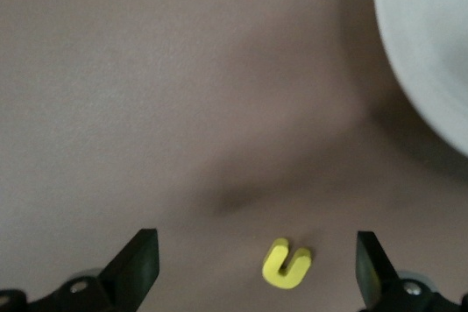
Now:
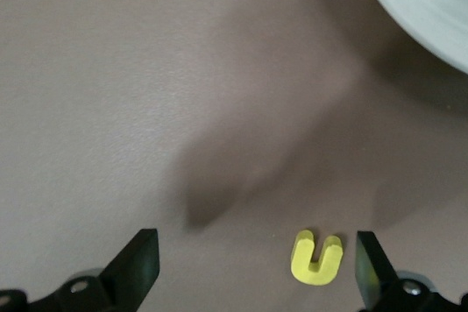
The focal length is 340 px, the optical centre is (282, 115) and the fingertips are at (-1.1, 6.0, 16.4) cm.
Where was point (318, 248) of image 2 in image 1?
[289, 256]
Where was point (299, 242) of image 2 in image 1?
[275, 248]
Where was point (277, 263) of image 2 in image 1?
[252, 264]
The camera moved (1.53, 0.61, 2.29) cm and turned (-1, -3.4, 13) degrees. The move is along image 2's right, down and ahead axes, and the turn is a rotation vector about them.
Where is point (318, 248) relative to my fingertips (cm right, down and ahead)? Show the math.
Same point in image 1: (289, 256)
Lens distortion: small
Corrected for the turn = (289, 256) rotated by (1, 3.4, -13) degrees = (340, 242)
Disparity in x = 340 - 318 = 22 px
Pixels from centre = 340 - 282 = 58 px
Depth = (focal length * move right - pixels from centre * move ahead) / disparity = (340 * 1.53 - 58 * 2.29) / 22 = (520.2 - 132.82) / 22 = 387.38 / 22 = 17.6 cm
Right of the camera = (x - centre x) * depth / focal length = (318 - 282) * 17.6 / 340 = 1.9 cm
Down from the camera = (y - centre y) * depth / focal length = (248 - 115) * 17.6 / 340 = 6.9 cm
From the fingertips = (right, down, depth) - fingertips = (1.9, 6.9, 17.6) - (-1.1, 6.0, 16.4) = (3.0, 0.9, 1.2) cm
Between the fingers? maybe
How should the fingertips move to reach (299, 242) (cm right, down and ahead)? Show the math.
Same point in image 1: (275, 248)
Lens distortion: small
Corrected for the turn = (275, 248) rotated by (1, 3.4, -13) degrees = (324, 238)
Disparity in x = 324 - 299 = 25 px
Pixels from centre = 324 - 282 = 42 px
Depth = (focal length * move right - pixels from centre * move ahead) / disparity = (340 * 1.53 - 42 * 2.29) / 25 = (520.2 - 96.18) / 25 = 424.02 / 25 = 17.0 cm
Right of the camera = (x - centre x) * depth / focal length = (299 - 282) * 17.0 / 340 = 0.8 cm
Down from the camera = (y - centre y) * depth / focal length = (242 - 115) * 17.0 / 340 = 6.3 cm
From the fingertips = (right, down, depth) - fingertips = (0.8, 6.3, 17.0) - (-1.1, 6.0, 16.4) = (1.9, 0.3, 0.6) cm
Between the fingers? maybe
